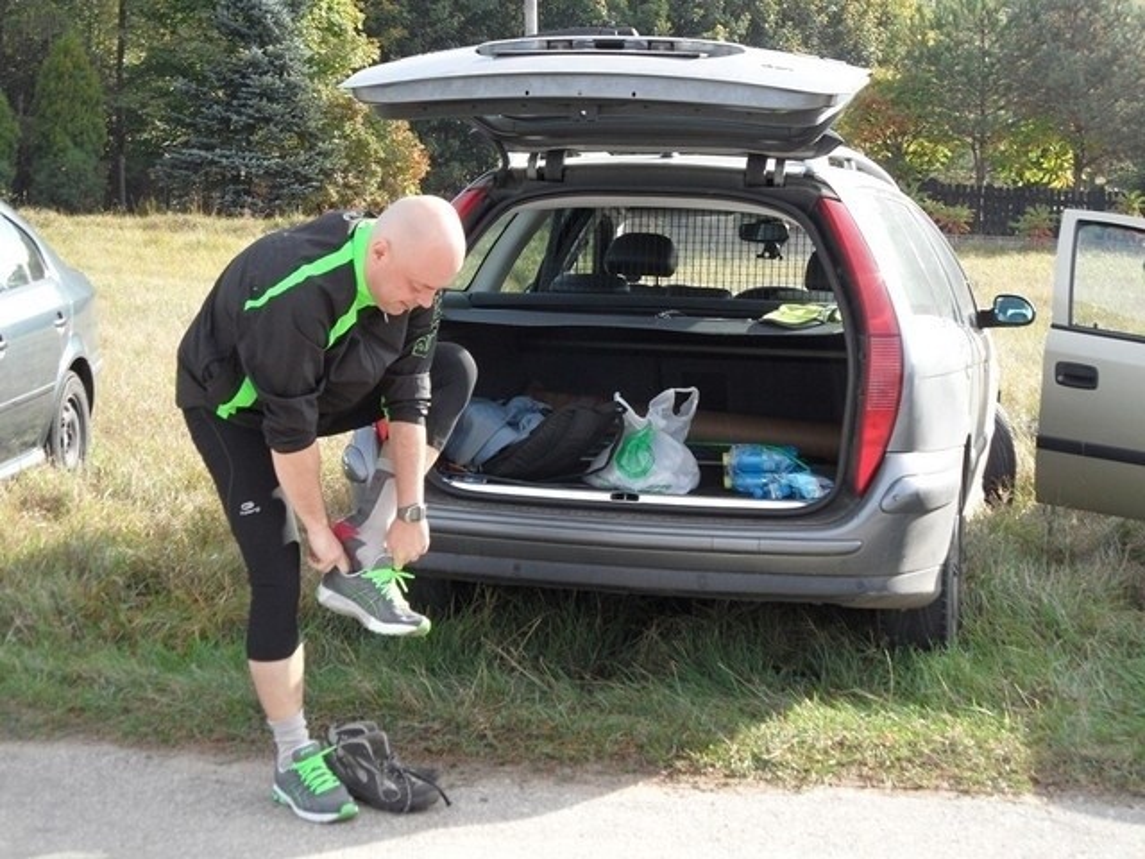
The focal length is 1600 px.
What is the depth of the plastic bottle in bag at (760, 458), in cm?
553.9
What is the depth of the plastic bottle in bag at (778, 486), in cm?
534.0
